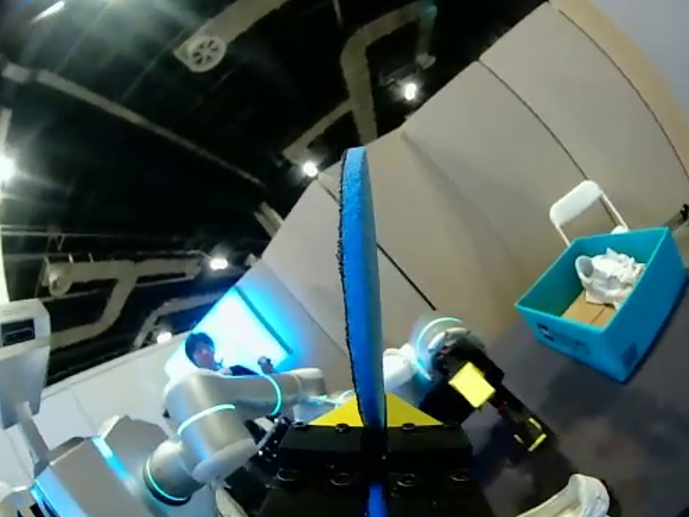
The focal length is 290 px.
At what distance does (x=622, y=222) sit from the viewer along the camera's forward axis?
1.189 m

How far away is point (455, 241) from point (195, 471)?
1.772 metres

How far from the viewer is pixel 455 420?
0.305 metres

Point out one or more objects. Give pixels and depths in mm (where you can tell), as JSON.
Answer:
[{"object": "insole", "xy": [358, 336]}, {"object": "teal box", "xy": [604, 312], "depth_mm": 497}]

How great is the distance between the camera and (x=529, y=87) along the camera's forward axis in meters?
1.442

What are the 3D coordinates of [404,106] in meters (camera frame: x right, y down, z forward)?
(1.071, -2.968, 5.063)

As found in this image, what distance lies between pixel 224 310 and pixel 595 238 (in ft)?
7.107

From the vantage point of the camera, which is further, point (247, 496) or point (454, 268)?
point (247, 496)

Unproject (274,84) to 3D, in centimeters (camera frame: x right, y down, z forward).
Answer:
(-105.1, -250.3, 360.2)

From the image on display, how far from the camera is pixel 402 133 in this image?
1931 mm

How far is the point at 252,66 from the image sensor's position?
3.143 m

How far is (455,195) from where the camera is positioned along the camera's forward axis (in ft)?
6.062

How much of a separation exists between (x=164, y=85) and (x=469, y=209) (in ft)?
11.576

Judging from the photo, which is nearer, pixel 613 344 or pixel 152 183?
pixel 613 344

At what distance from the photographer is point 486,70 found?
5.132ft

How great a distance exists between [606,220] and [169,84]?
14.554ft

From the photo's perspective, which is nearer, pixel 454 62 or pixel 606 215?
pixel 606 215

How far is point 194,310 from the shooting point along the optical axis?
5289mm
